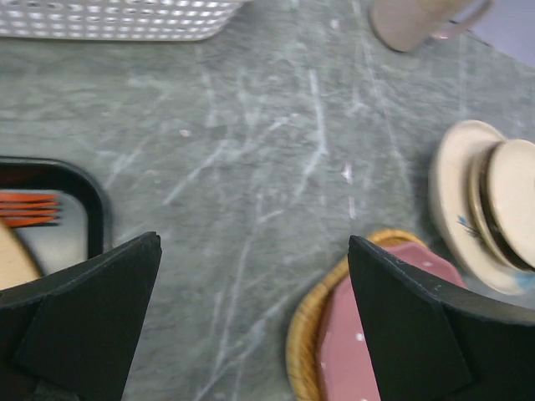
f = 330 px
Operator: With the tan-orange woven-look plate located at <302, 338> as the destination, does the cream plate located at <512, 166> travel closer to the camera or farther from the camera?
Robot: closer
Operator: For the cream plate located at <512, 166> to end up at the tan-orange woven-look plate located at <302, 338>, does it shift right or left?
Robot: left
Operator: In the camera image, is the cream plate located at <512, 166> up or down from the tan-orange woven-look plate located at <302, 338>?
Robot: up
